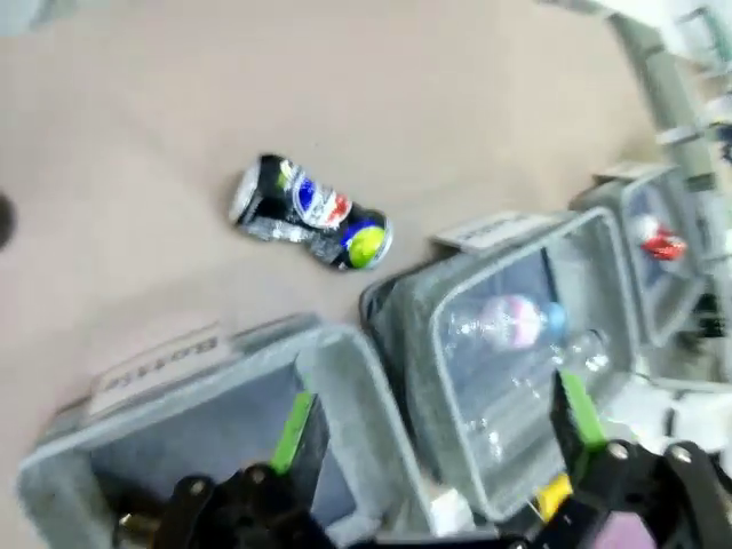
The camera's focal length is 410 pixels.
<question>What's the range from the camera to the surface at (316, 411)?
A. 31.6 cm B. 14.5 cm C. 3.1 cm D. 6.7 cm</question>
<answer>B</answer>
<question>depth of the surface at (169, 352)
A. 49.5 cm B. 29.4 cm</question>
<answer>B</answer>
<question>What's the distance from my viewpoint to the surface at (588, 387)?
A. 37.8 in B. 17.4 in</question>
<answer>B</answer>
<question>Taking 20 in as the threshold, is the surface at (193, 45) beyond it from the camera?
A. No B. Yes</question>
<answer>A</answer>
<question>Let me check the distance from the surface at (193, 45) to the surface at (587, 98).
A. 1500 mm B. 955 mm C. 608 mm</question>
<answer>C</answer>
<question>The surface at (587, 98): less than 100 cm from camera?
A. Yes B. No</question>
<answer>A</answer>
